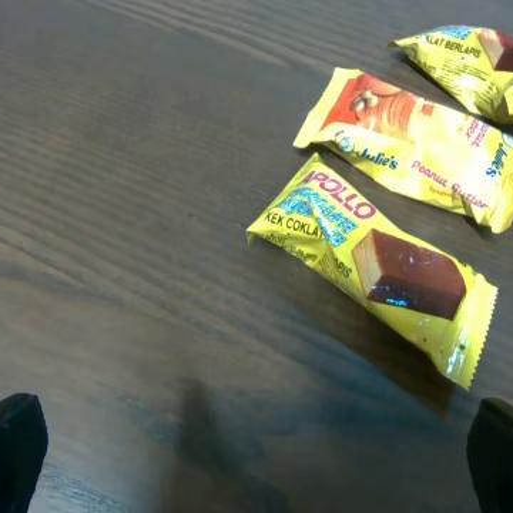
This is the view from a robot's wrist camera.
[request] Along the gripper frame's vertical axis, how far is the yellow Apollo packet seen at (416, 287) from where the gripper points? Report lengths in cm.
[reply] down 2.1cm
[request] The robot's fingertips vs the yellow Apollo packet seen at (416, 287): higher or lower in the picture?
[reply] lower
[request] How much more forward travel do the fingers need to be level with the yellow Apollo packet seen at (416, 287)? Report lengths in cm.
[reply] approx. 9.2cm
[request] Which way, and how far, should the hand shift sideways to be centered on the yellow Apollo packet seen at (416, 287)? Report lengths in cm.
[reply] right 6.6cm
